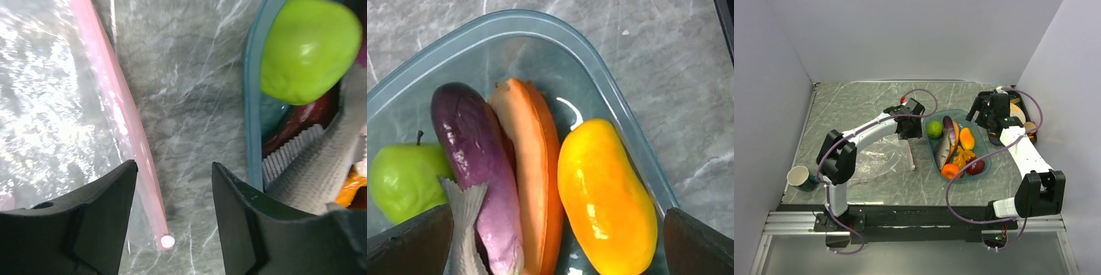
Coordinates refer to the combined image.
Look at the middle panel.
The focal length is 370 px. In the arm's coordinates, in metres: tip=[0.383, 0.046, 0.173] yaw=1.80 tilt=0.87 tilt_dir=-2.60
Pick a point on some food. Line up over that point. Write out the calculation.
Food: at (603, 195)
Spot straight below the gripper: (617, 187)
Gap right in the image: about -0.009 m
Gap up in the image: about -0.005 m
Image right, in the arm's axes = (cos(yaw), sin(yaw)) = (cos(1.80), sin(1.80)) = (-0.227, 0.974)
Image up, in the arm's axes = (-sin(yaw), cos(yaw)) = (-0.974, -0.227)
Move = gap right * image right + gap up * image up = -0.009 * (-0.227, 0.974) + (-0.005) * (-0.974, -0.227) = (0.007, -0.008) m
Target = tip + move = (0.383, 0.046) + (0.007, -0.008) = (0.390, 0.038) m
Distance to move = sqrt(0.007^2 + (-0.008)^2) = 0.011 m
Lined up to begin with (within 0.02 m)? 0.011 < 0.02, so yes
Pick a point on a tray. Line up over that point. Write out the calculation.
Tray: at (542, 17)
Spot straight below the gripper: (617, 187)
Gap right in the image: about -0.040 m
Gap up in the image: about 0.109 m
Image right, in the arm's axes = (cos(yaw), sin(yaw)) = (cos(1.80), sin(1.80)) = (-0.227, 0.974)
Image up, in the arm's axes = (-sin(yaw), cos(yaw)) = (-0.974, -0.227)
Move = gap right * image right + gap up * image up = -0.040 * (-0.227, 0.974) + 0.109 * (-0.974, -0.227) = (-0.097, -0.064) m
Target = tip + move = (0.383, 0.046) + (-0.097, -0.064) = (0.286, -0.018) m
Distance to move = sqrt((-0.097)^2 + (-0.064)^2) = 0.116 m
Lined up to begin with (within 0.02 m)? 0.116 >= 0.02, so no
